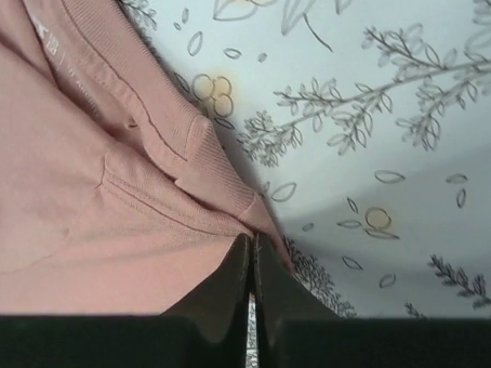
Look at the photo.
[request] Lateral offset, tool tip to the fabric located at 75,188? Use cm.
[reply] left 8.2 centimeters
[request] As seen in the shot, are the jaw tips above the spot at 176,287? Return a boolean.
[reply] true
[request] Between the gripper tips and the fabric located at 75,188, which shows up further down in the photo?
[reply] the gripper tips
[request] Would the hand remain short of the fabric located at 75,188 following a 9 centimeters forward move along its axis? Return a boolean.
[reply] false
